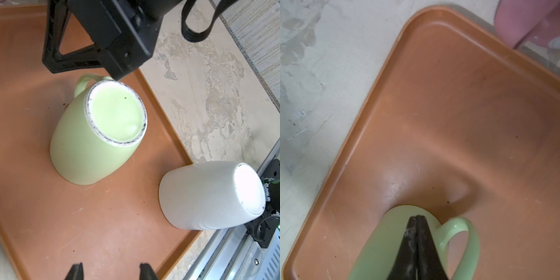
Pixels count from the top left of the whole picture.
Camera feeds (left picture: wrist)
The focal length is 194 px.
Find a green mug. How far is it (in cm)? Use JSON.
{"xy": [97, 137], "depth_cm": 15.1}
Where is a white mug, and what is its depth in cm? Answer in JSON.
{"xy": [206, 194], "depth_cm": 21.6}
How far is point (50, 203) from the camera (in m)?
0.215
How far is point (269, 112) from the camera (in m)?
0.503
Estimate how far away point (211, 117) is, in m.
0.392
